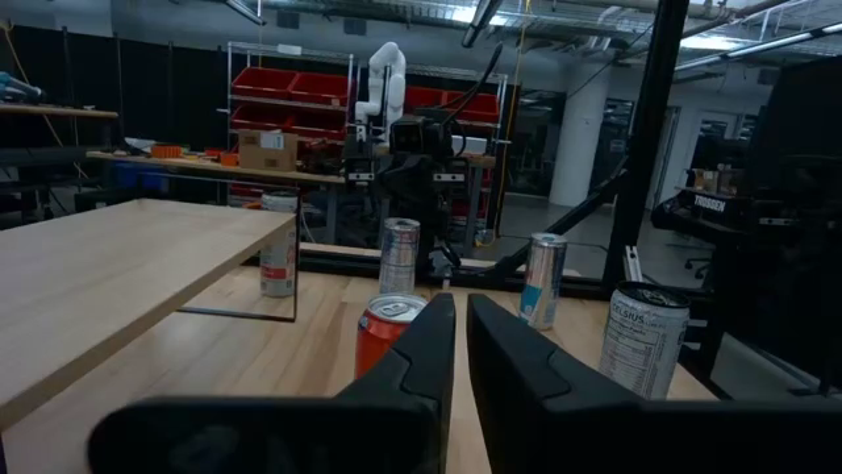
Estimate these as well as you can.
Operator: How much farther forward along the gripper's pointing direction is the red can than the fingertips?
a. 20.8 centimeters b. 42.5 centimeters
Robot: a
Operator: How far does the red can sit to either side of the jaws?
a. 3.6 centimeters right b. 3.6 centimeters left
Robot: b
